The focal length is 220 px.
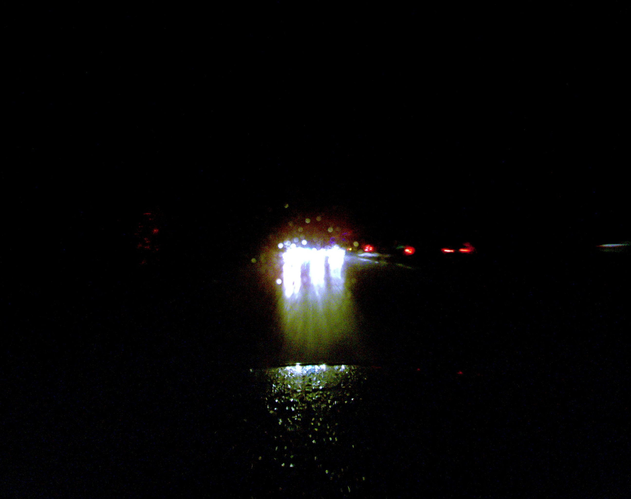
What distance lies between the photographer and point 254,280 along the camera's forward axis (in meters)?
13.4

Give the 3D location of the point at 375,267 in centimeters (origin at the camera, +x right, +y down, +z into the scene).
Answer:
(492, 128, 1869)

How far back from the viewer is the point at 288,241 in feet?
215

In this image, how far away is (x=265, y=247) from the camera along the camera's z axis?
4580 centimetres

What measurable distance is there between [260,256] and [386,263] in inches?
919

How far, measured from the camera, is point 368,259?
29.7m

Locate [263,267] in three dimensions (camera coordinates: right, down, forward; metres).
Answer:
(-5.51, 1.61, 22.76)

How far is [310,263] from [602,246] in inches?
918

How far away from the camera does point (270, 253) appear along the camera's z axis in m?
50.9

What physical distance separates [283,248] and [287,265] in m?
44.7

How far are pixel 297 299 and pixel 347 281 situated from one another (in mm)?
4414

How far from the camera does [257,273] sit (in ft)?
55.7

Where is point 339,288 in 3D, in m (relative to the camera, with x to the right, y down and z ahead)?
(0.99, 1.58, 9.53)

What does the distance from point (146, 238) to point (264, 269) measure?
908cm

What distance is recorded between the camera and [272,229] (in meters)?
43.5

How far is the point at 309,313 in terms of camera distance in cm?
107

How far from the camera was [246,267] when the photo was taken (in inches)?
959

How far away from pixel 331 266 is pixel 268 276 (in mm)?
7939
